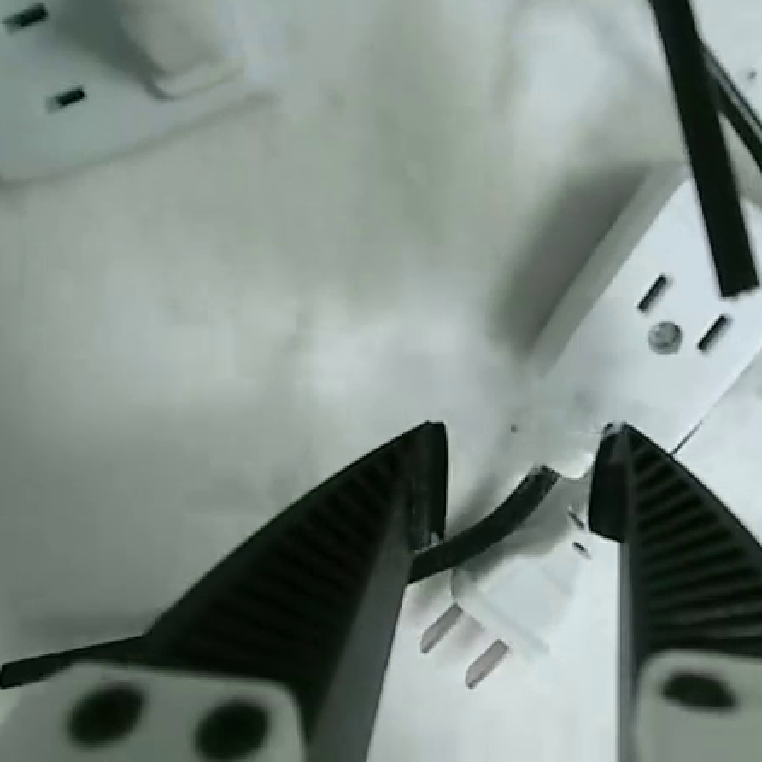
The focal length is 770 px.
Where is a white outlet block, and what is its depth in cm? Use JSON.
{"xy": [641, 347], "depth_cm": 14.0}
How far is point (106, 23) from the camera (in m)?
0.133
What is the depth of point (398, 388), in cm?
15.5
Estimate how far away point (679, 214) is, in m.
0.130
